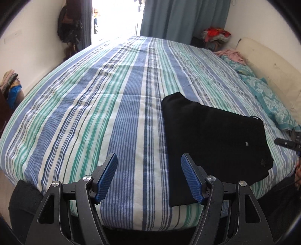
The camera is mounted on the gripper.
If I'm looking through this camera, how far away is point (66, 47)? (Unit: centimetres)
151.1 centimetres
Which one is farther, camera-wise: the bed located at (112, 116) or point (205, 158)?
the bed located at (112, 116)
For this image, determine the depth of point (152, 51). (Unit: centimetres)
72.6 centimetres
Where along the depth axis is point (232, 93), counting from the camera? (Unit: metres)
0.524 metres
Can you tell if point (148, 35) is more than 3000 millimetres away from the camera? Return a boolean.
false
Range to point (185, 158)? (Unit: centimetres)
10.5 centimetres
